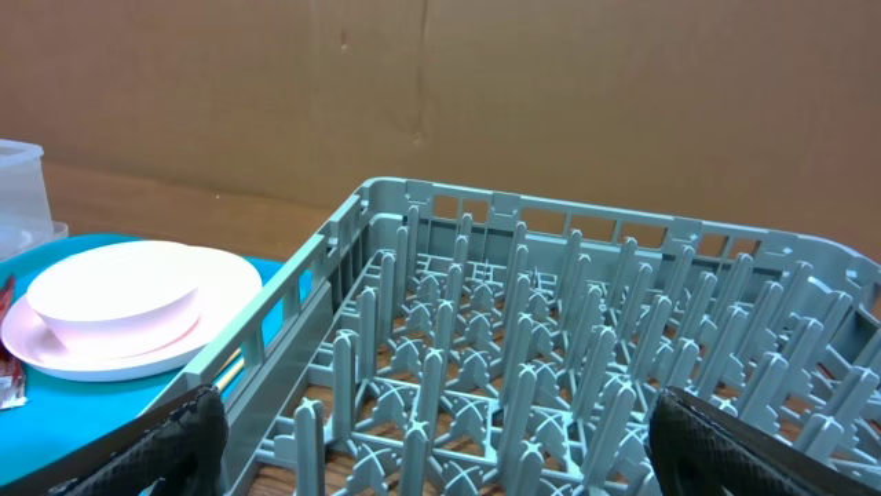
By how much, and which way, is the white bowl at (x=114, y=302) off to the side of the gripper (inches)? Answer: 9.2 inches left.
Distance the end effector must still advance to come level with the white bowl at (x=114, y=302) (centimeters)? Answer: It's 20.1 centimeters.
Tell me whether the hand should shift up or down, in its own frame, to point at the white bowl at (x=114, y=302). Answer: Shift down.
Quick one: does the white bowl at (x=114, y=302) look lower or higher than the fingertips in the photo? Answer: The white bowl at (x=114, y=302) is higher in the photo.
